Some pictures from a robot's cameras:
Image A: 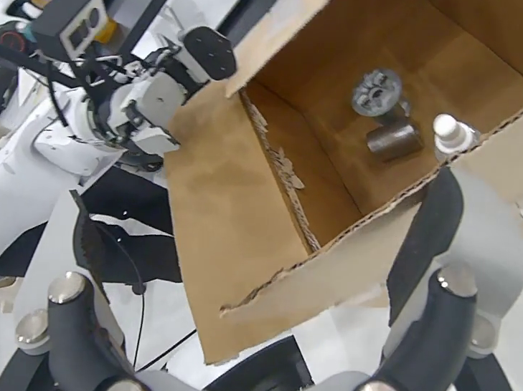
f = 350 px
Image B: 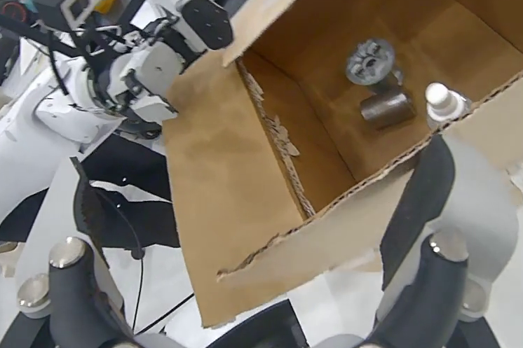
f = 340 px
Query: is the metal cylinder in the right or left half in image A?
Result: Right
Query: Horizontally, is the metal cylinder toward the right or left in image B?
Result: Right
